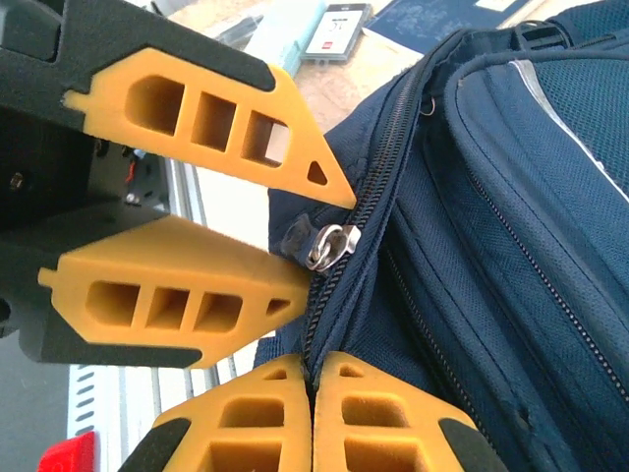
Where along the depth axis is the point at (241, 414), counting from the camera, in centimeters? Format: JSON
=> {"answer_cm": 7.2}
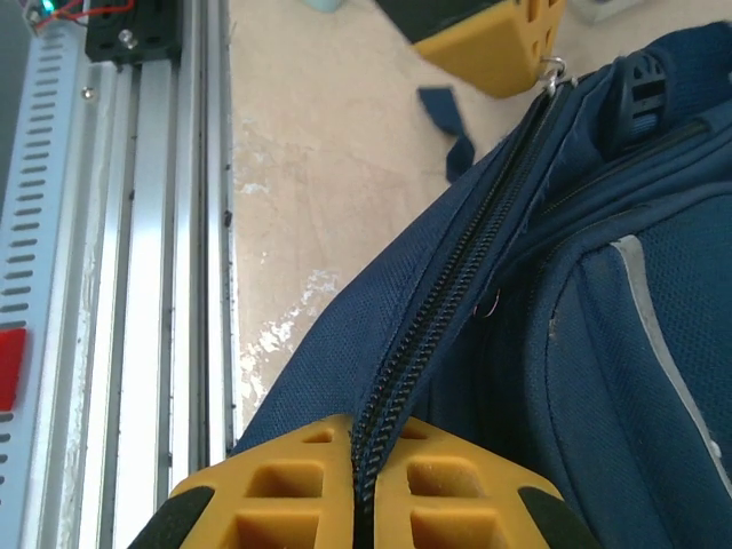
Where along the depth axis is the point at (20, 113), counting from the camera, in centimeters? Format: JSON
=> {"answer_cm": 33.1}
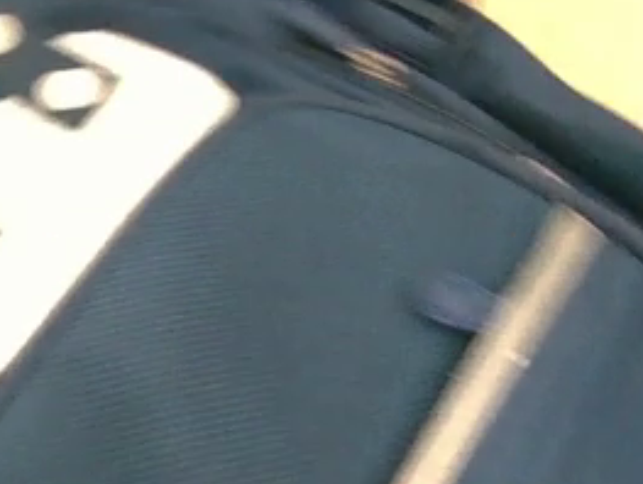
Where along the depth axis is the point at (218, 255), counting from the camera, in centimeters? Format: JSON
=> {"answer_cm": 24.7}
